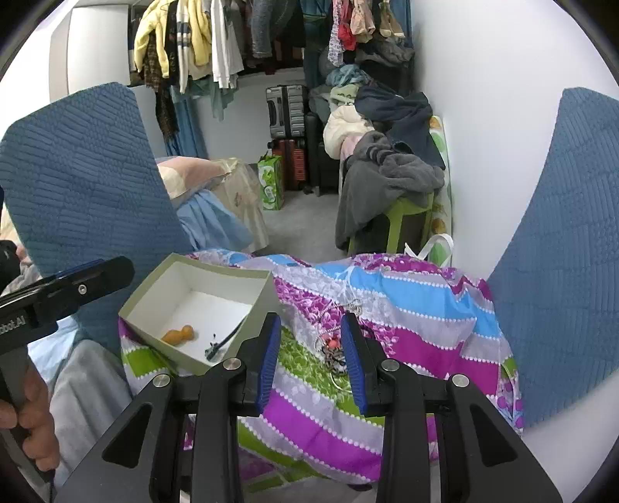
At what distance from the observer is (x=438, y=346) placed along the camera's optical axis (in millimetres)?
352

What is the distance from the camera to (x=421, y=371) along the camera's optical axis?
0.31 m

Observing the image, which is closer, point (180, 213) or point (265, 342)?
point (265, 342)

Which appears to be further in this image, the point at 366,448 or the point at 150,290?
the point at 150,290

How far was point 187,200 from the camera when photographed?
22.65 inches

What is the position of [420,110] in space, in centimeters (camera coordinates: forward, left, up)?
(82.8, -50.6, 66.0)

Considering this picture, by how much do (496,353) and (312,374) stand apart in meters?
0.33

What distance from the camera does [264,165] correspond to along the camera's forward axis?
4.575ft

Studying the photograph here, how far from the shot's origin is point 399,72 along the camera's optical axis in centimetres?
106.0

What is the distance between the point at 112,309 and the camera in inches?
13.04

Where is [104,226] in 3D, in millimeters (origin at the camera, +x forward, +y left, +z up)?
(313, 370, 57)

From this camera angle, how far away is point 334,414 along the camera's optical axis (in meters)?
0.28

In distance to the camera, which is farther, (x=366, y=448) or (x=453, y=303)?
(x=453, y=303)

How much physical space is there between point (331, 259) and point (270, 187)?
665 mm

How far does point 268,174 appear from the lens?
142.9 centimetres

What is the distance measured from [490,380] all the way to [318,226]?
1.23 meters

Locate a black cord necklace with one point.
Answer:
(226, 340)

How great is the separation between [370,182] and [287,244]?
663 mm
